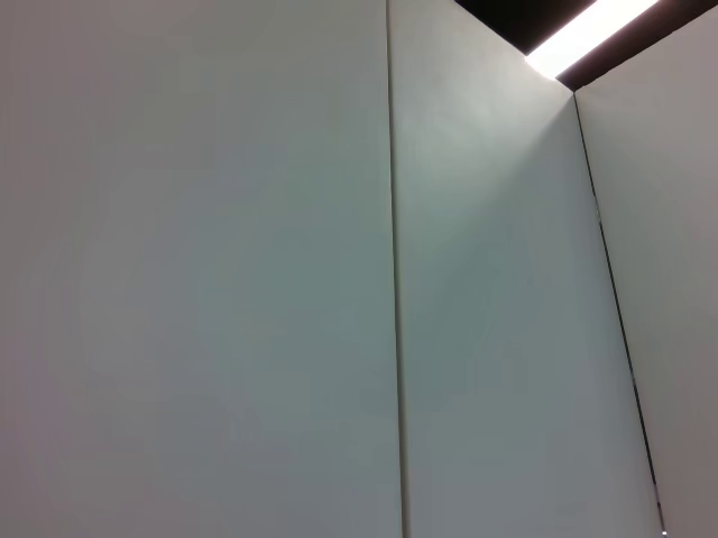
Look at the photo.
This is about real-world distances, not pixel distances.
> What is the Euclidean distance between the spot at pixel [512, 248] and the spot at pixel [471, 511]? A rough figure will do.
32 cm.
> distance from camera to the spot at pixel [155, 83]? A rough figure will do.
54 cm.
> Do you think the spot at pixel [395, 447] or the spot at pixel [37, 290] is closer to the camera?
The spot at pixel [37, 290].
> Depth reading at the spot at pixel [424, 128]? A rough figure will do.
77 cm.
> Identify whichever of the spot at pixel [512, 248] and the spot at pixel [471, 511] lies farther from the camera.
The spot at pixel [512, 248].
> Need depth of the spot at pixel [312, 360] from the camera. A rough figure will do.
53 cm.
> What is the distance between the spot at pixel [312, 360] and the spot at pixel [395, 447], measured point to point? A rough figure will do.
10 cm.
